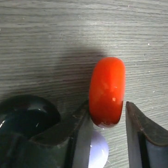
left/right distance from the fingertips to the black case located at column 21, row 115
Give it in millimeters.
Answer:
left by 51 mm
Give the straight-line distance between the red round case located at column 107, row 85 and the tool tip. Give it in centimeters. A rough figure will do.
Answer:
4 cm
